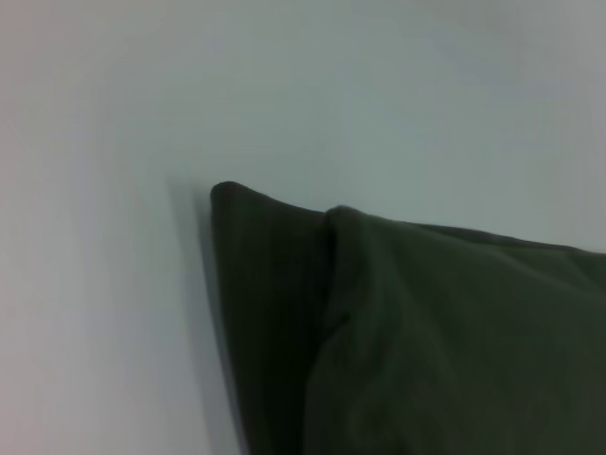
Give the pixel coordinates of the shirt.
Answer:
(429, 357)

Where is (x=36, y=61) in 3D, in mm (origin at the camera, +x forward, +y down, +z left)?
(234, -56, 89)

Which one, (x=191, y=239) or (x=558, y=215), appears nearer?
(x=191, y=239)

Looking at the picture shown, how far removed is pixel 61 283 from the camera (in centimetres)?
19.9

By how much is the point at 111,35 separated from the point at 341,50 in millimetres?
123

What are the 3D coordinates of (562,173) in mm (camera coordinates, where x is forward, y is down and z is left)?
(404, -30, -144)

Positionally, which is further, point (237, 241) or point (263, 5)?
point (263, 5)

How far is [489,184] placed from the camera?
0.354m

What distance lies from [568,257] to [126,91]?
22.8cm

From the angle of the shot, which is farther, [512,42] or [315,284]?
[512,42]

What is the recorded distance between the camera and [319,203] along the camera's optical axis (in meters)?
0.277

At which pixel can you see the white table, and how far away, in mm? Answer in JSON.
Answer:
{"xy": [80, 170], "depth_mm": 222}

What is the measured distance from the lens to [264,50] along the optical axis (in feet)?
1.013

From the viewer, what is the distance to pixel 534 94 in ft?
1.435

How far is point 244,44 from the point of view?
30.3 centimetres

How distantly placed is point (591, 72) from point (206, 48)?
328 millimetres

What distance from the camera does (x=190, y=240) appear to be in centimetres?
23.2

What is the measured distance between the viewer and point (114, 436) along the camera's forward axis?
18.6 centimetres

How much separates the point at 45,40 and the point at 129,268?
0.089 m
